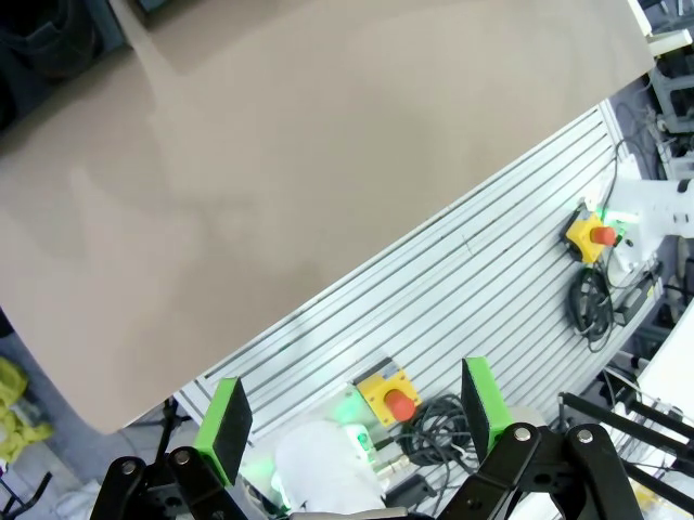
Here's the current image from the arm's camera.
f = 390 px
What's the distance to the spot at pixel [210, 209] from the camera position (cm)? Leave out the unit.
39.6
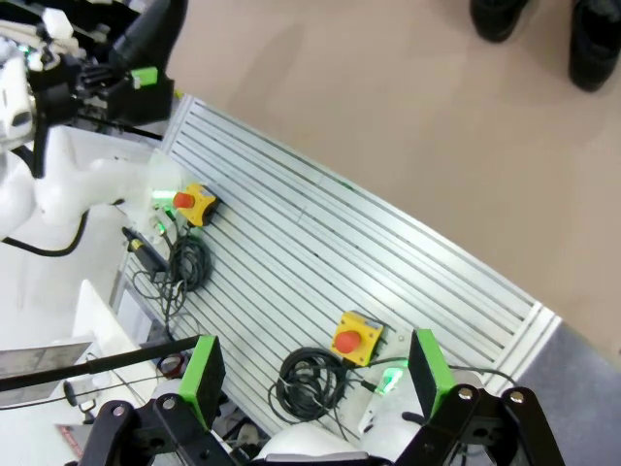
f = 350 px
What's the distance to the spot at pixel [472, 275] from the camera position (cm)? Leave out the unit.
56.7
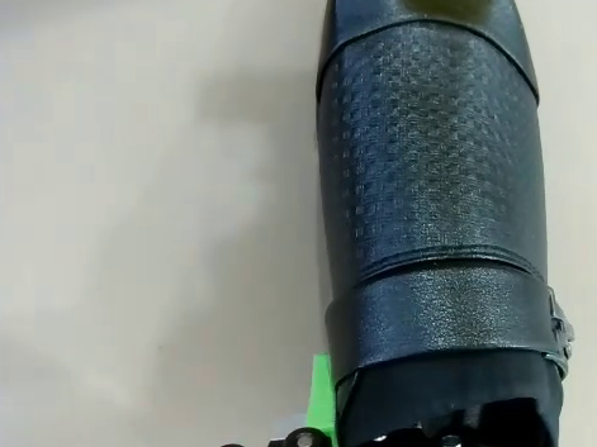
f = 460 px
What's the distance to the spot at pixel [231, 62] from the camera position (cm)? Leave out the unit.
17.2
